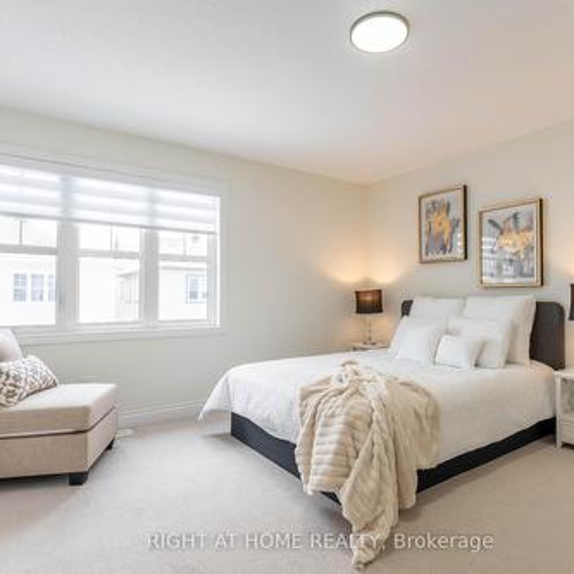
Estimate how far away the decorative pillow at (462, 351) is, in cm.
322.1
